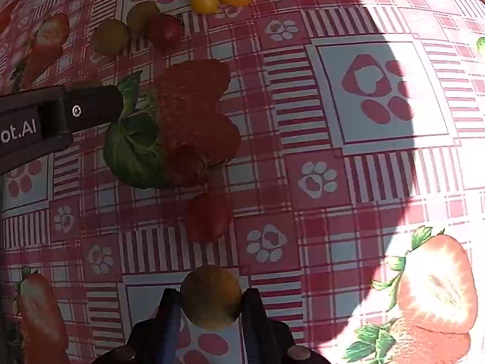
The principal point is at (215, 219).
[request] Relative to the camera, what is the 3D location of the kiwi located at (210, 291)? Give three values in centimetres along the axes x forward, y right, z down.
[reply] (10.9, 0.0, 2.6)
